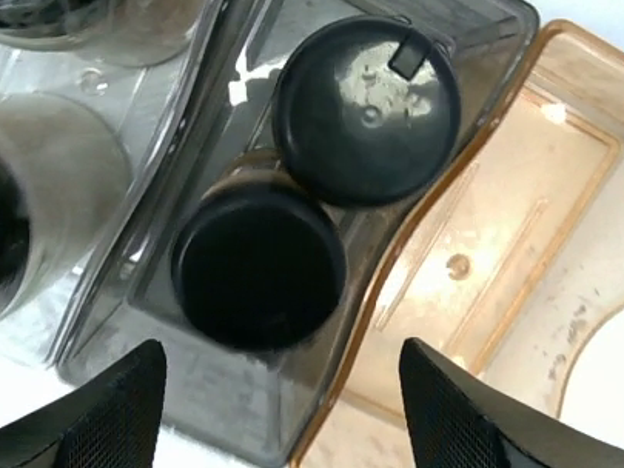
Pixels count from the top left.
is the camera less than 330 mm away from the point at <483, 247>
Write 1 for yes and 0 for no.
1

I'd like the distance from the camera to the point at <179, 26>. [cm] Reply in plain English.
The point at <179, 26> lies at roughly 19.0 cm from the camera.

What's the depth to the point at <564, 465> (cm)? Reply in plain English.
From the lens, the point at <564, 465> is about 7.4 cm away.

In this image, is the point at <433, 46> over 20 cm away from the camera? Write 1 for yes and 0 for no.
0

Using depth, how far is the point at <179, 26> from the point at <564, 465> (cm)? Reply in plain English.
The 3D distance between the point at <179, 26> and the point at <564, 465> comes to 16.6 cm.

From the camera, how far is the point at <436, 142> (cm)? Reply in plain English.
From the lens, the point at <436, 142> is about 13.1 cm away.

